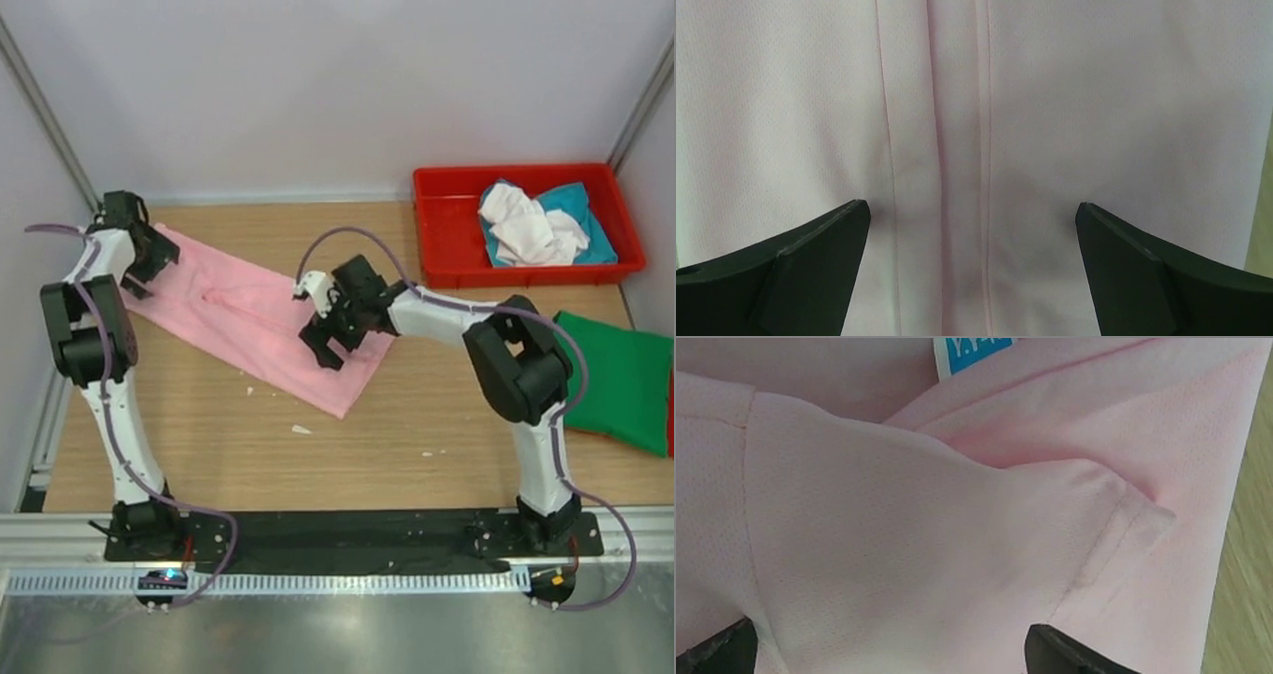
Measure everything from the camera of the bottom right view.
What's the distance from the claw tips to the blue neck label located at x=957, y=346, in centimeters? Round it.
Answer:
about 8 centimeters
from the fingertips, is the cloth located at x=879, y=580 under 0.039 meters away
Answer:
yes
